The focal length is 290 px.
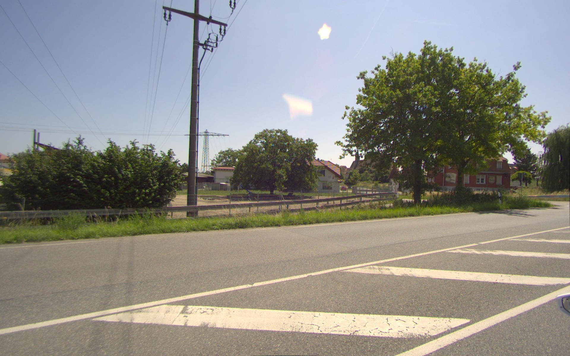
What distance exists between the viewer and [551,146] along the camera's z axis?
61.4 m

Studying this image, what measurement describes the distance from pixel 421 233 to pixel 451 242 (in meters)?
1.38

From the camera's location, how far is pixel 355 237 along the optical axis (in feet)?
25.8

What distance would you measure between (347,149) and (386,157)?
4895mm

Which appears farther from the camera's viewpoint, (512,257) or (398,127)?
(398,127)

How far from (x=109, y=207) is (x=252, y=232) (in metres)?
10.3

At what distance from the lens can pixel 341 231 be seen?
8.89m

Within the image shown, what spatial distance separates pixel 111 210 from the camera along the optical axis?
14.9 meters

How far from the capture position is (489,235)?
859 centimetres

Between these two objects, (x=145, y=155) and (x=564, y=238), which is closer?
(x=564, y=238)

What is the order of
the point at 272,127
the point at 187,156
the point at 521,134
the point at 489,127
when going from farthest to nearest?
1. the point at 272,127
2. the point at 521,134
3. the point at 489,127
4. the point at 187,156

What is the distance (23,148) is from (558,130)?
3288 inches

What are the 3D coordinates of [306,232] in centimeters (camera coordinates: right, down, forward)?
(57, 149, 864)

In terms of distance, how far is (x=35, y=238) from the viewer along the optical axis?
661 cm

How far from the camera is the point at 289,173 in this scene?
152 ft

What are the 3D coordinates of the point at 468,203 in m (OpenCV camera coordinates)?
(11.66, 1.43, 18.74)

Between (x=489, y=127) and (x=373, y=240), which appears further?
(x=489, y=127)

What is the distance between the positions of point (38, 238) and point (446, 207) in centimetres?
1690

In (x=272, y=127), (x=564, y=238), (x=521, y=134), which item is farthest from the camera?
(x=272, y=127)

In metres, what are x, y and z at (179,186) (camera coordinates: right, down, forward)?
(-6.66, 0.37, 18.10)

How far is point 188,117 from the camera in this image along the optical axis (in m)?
18.7

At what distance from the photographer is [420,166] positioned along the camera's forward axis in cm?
2258

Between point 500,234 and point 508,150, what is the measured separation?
15920 millimetres
